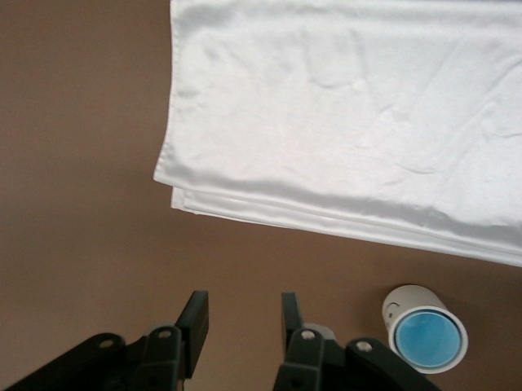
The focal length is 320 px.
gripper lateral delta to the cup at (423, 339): right: 226 mm
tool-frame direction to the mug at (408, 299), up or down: down
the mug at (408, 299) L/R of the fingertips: right
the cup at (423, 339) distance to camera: 423 mm
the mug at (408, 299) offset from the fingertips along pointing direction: 270 mm
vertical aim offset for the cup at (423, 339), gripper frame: down: 150 mm
